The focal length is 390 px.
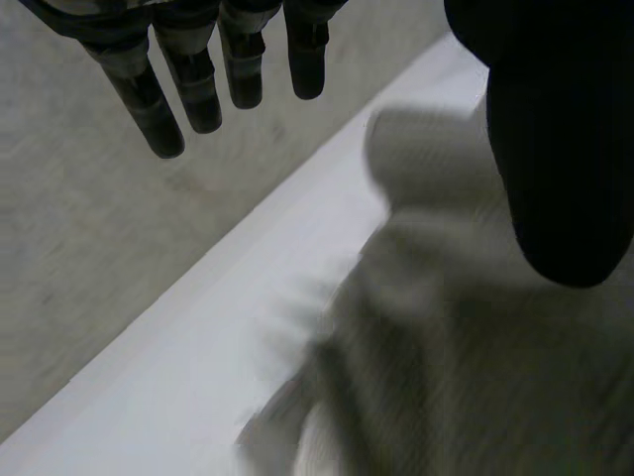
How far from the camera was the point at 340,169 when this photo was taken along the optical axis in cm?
49.0

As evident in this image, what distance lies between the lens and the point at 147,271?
572 millimetres

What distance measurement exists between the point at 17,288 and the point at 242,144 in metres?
0.369

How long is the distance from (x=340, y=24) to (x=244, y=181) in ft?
1.155

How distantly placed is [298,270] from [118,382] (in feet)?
0.765

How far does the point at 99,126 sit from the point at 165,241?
18.2 centimetres

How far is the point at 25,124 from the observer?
0.494m

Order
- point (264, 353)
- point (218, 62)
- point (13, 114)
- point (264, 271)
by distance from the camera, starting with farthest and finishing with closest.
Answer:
point (218, 62), point (13, 114), point (264, 271), point (264, 353)

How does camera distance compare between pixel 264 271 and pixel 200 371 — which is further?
pixel 264 271

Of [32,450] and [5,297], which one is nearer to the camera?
[32,450]

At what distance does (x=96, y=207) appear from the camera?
0.537 metres

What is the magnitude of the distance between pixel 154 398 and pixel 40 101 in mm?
429

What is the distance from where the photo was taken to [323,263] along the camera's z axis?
0.303 metres

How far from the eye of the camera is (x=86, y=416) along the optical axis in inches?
14.66

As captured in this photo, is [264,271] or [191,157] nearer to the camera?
[264,271]

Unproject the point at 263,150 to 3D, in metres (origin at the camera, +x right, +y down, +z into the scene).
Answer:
(-0.092, -0.153, 0.652)

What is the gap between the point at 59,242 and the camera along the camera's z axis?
1.698ft

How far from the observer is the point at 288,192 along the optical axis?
574mm

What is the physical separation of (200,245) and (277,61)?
1.099ft

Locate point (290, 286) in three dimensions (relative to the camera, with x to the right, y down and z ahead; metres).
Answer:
(-0.022, 0.036, 0.310)

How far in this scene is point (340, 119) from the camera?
72.2 centimetres

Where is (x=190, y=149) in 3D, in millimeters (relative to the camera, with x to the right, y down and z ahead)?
(-195, -141, 595)

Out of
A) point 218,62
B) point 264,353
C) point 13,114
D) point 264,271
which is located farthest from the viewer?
point 218,62
